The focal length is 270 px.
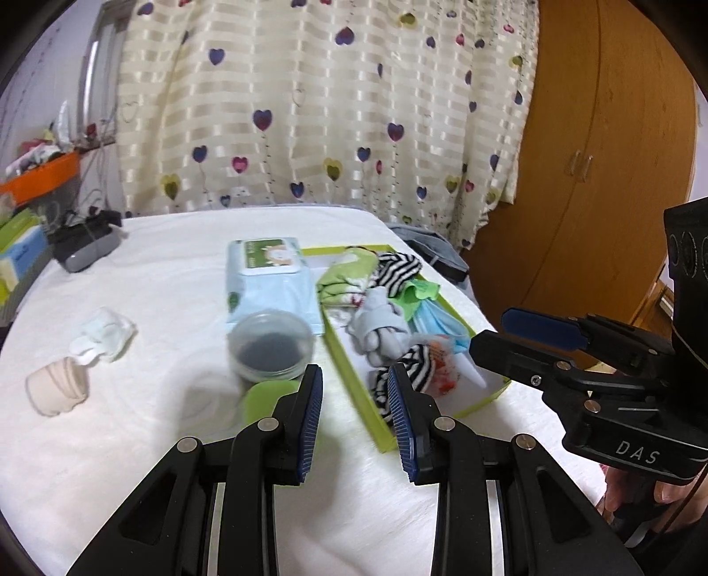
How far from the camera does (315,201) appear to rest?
0.77 metres

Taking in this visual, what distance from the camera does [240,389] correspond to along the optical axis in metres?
0.23

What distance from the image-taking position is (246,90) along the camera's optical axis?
0.52m

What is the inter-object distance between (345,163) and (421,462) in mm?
820

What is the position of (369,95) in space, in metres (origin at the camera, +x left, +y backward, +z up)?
(-0.045, -0.606, 0.578)

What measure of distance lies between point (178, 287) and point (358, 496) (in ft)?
1.07

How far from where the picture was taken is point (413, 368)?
21.6cm

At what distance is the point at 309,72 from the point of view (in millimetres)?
512

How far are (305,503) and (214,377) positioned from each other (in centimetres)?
14.2

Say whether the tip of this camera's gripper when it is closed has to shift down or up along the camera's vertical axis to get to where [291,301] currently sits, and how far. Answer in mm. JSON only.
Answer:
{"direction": "up", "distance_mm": 35}

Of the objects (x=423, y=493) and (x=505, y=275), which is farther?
(x=505, y=275)

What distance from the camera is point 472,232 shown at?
0.99 meters

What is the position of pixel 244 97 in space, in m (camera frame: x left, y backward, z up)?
(0.286, -0.530, 0.537)

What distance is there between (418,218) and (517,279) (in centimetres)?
46.0

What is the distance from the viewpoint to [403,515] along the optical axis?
158mm

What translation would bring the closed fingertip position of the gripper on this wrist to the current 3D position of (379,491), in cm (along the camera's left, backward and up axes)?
(-2.0, -4.3, -11.2)

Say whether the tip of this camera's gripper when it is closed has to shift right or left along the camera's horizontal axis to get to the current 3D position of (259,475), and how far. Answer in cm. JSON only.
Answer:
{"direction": "left", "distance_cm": 2.3}

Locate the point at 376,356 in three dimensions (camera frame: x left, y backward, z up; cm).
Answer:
(-2.2, -26.1, -5.3)

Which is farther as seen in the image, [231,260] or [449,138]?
[449,138]

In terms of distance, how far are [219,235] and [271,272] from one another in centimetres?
25.5

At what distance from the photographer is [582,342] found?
0.12 m

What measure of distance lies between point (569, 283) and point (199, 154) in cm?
119.1

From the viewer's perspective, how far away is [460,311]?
37.4 cm

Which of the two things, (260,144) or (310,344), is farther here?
(260,144)

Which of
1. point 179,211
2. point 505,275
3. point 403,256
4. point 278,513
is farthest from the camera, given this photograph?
point 505,275

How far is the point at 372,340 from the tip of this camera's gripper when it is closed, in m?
0.13

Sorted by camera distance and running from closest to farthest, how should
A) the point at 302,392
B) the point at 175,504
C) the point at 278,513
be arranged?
the point at 175,504 → the point at 302,392 → the point at 278,513
